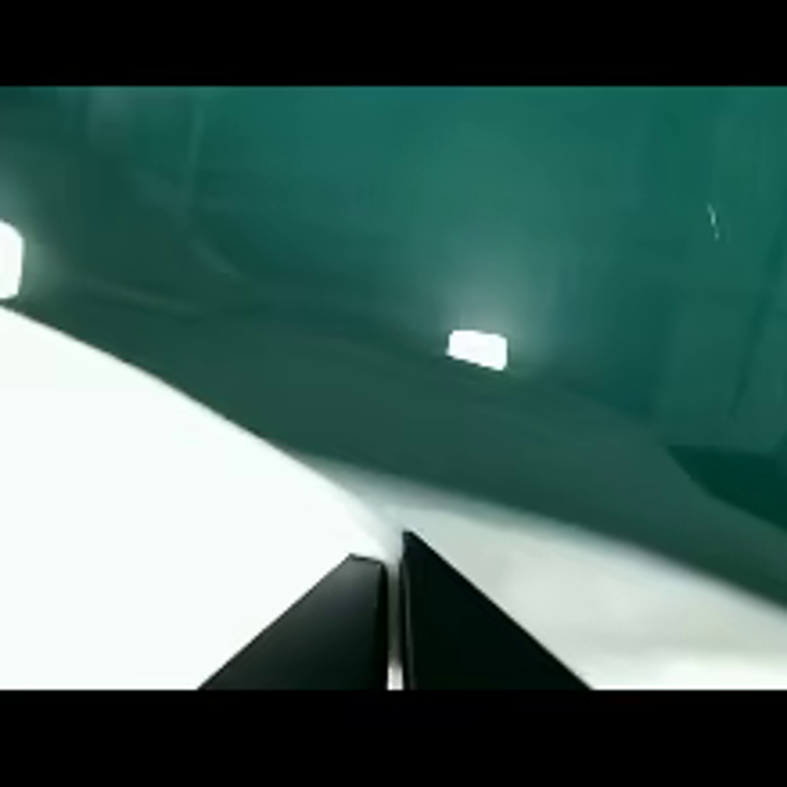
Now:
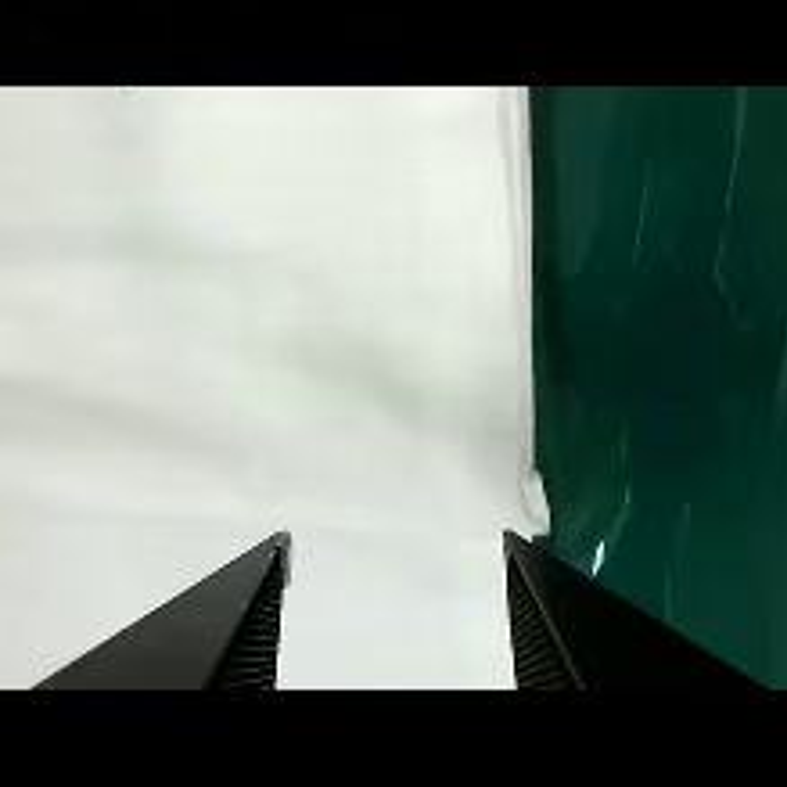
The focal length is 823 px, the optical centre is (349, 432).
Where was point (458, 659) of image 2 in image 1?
out of view
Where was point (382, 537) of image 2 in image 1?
out of view
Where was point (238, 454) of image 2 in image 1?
out of view
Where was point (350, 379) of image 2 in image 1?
out of view
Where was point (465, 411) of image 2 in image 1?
out of view
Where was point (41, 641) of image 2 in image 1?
out of view
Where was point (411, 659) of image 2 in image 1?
out of view
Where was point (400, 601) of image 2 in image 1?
out of view
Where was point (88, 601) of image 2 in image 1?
out of view
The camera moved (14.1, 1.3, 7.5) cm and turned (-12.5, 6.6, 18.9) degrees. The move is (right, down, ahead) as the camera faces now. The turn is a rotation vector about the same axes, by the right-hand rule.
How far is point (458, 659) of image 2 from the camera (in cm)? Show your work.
Same point in image 1: out of view, so can't triangulate
Depth by eye ≈ 24.2 cm
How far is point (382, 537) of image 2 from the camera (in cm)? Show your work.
Same point in image 1: out of view, so can't triangulate
Depth by eye ≈ 23.3 cm
